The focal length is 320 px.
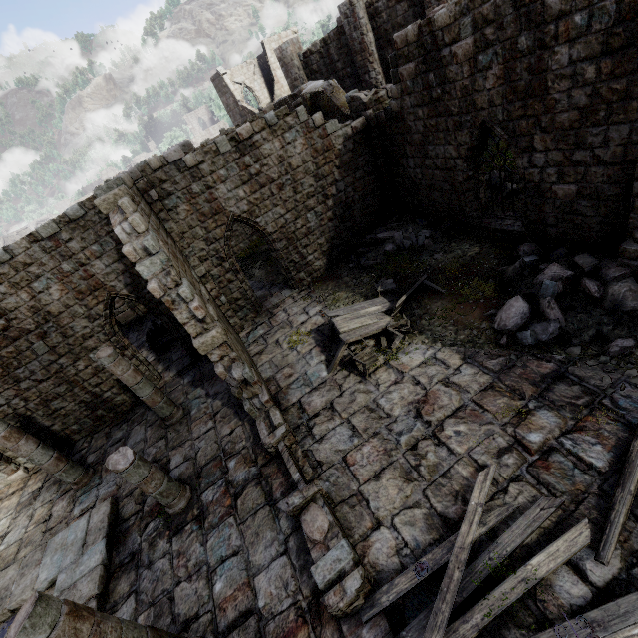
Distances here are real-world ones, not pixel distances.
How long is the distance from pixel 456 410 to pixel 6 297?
13.8 m

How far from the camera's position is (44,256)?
33.7ft

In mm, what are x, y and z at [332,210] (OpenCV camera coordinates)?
(578, -4644, 13695)

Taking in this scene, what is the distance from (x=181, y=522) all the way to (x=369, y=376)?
5976 mm

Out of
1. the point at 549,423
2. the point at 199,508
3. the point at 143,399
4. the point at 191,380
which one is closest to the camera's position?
the point at 549,423

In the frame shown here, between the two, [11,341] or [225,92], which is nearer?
[11,341]

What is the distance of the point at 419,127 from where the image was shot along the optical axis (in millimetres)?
10828

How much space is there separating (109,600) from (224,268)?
394 inches

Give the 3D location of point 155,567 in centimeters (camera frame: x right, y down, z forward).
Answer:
(-371, 563, 721)

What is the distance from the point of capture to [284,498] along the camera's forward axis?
7188 millimetres

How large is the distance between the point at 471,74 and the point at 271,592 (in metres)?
12.5

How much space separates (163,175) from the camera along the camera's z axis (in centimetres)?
1077

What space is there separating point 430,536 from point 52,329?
42.7 feet

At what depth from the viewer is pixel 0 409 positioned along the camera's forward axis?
37.2 feet

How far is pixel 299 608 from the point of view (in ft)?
18.0

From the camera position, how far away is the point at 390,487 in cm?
643

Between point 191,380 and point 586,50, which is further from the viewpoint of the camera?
point 191,380

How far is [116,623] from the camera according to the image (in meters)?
4.44

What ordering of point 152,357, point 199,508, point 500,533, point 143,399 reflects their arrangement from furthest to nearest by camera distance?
1. point 152,357
2. point 143,399
3. point 199,508
4. point 500,533

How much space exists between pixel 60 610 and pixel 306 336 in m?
8.74

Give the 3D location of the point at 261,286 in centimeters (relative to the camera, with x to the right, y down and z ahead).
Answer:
(-300, -169, 1667)

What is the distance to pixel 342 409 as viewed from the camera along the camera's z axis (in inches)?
334

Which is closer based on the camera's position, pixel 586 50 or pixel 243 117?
pixel 586 50
